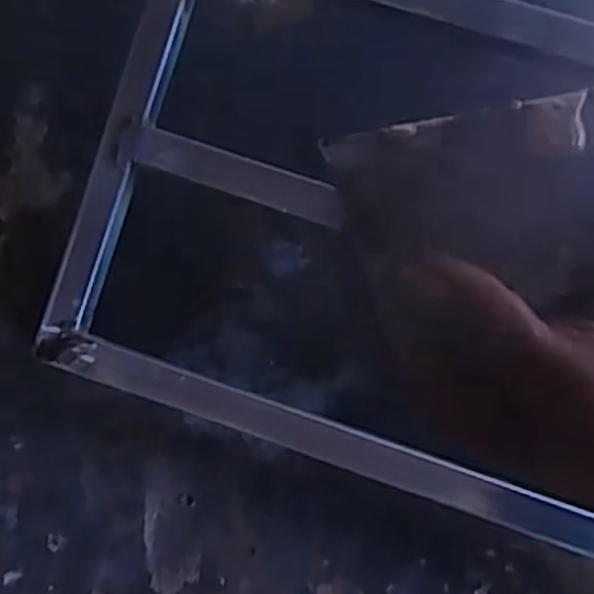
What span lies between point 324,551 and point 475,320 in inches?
7.30

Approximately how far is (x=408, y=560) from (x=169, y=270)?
0.197m

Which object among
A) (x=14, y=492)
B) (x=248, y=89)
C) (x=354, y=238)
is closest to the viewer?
(x=354, y=238)

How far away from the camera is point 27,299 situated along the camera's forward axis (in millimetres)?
416

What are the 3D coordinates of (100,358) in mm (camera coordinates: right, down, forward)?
(-103, 32, 391)

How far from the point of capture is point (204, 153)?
38.8cm

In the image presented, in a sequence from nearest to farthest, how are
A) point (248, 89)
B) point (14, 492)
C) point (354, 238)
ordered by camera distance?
1. point (354, 238)
2. point (14, 492)
3. point (248, 89)

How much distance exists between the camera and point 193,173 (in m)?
0.388

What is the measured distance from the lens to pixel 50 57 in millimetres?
479

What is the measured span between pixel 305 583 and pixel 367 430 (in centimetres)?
8.3

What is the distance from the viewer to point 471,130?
0.277 m

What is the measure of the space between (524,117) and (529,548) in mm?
227

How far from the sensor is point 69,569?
1.223 feet

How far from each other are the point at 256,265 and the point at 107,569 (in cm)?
18.1

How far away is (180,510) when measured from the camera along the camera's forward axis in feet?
1.273

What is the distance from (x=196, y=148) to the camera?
0.388 m

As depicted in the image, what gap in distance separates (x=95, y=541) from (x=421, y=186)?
0.796ft

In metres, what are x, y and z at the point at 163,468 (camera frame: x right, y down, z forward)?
(-0.070, 0.090, 0.393)

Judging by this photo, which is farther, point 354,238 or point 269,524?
point 269,524

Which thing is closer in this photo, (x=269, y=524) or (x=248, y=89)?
(x=269, y=524)

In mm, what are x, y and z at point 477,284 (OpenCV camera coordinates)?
(57, -4, 251)

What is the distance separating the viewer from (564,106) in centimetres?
27.7
